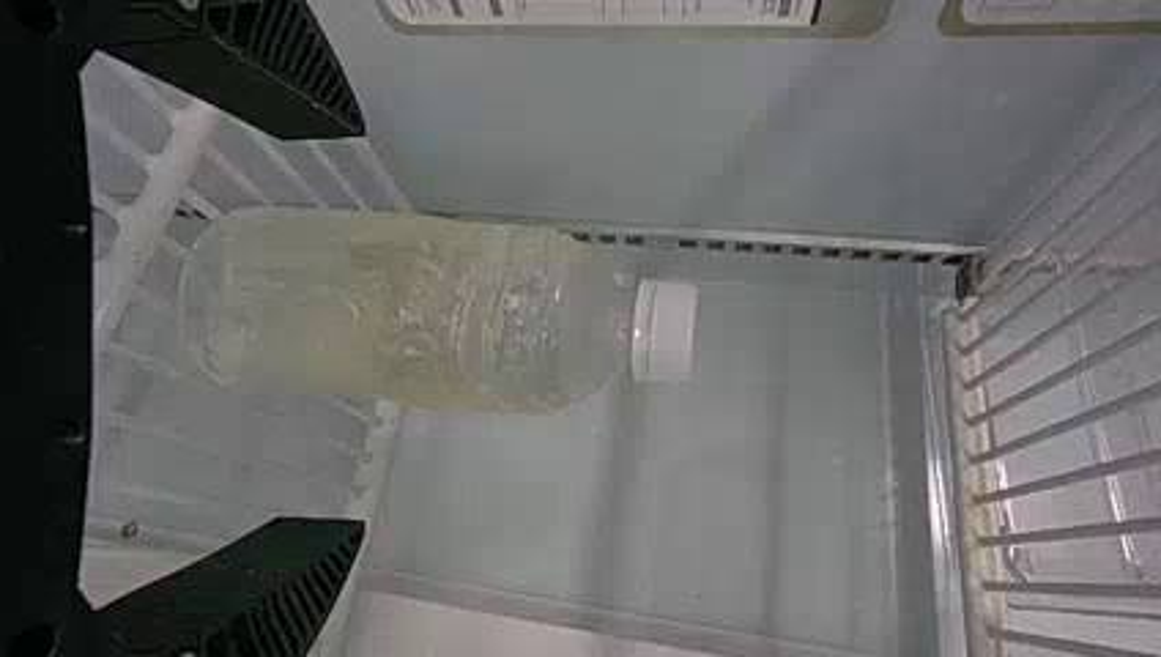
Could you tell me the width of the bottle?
2.2 inches.
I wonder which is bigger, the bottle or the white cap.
The bottle.
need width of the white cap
0.7 inches.
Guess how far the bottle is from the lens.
6.5 inches.
